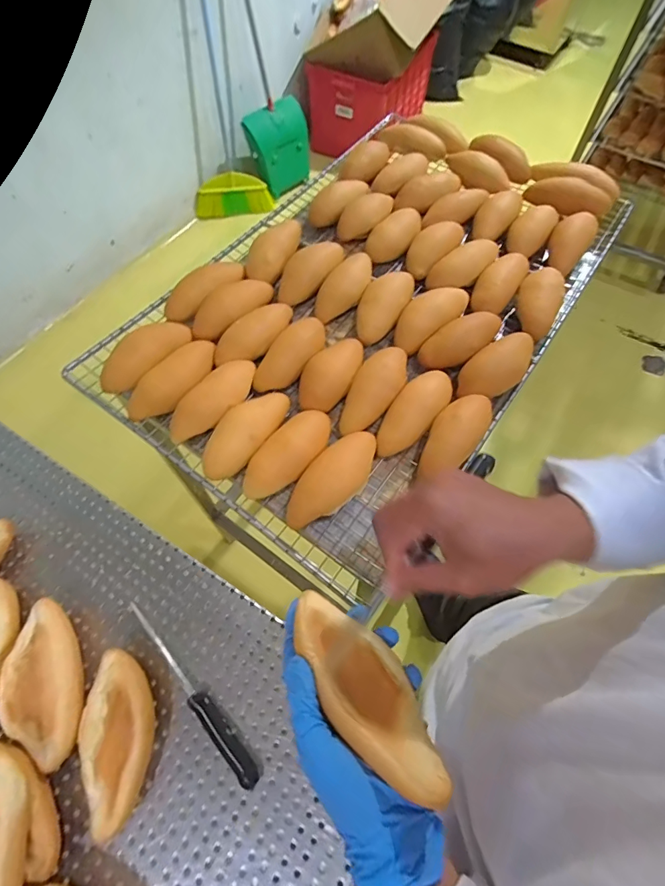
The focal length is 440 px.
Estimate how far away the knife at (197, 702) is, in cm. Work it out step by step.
Opposite edges: (133, 602), (254, 787)
Physical size parallel to the image plane ≈ 22.5 cm
Apparent size = sqrt((254 - 133)^2 + (787 - 602)^2) = 221 px
Depth = focal length * physical size / apparent size = 440 * 22.5 / 221 = 44.8 cm
